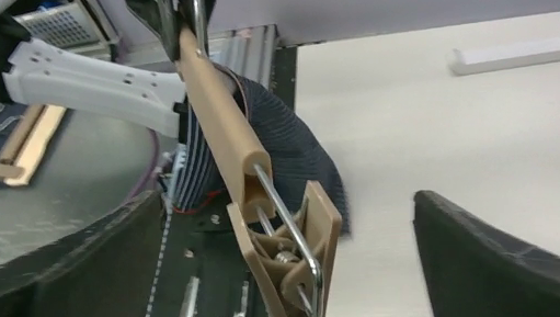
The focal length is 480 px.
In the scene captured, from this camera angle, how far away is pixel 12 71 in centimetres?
51.4

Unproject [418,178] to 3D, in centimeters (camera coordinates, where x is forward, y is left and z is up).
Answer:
(58.3, -17.2, -2.4)

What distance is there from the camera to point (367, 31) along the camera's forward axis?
843mm

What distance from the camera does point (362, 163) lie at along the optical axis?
616mm

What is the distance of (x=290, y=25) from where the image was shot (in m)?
0.847

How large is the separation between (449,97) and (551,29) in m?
0.200

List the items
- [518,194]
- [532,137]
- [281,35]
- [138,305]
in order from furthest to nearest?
[281,35] > [532,137] > [518,194] > [138,305]

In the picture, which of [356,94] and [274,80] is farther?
[274,80]

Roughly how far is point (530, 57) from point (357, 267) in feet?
1.271

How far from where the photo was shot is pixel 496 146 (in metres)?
0.584

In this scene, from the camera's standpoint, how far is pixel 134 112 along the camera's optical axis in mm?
547

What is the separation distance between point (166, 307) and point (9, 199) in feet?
1.132

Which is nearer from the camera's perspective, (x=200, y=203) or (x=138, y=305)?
(x=138, y=305)

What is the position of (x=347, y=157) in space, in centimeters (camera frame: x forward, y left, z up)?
(62.7, -9.1, 0.2)

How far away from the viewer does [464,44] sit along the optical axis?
0.705 m

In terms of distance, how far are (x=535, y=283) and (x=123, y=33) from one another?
3.025 ft

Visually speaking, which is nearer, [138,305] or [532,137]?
[138,305]

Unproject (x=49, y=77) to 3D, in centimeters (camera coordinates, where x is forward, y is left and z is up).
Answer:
(52.2, 25.2, 8.9)

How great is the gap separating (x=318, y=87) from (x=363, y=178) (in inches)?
7.35

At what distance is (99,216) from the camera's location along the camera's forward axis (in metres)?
0.664

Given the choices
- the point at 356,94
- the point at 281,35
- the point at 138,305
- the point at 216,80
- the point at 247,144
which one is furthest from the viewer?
the point at 281,35

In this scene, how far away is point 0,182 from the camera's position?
0.748m

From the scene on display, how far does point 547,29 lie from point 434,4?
0.184 m
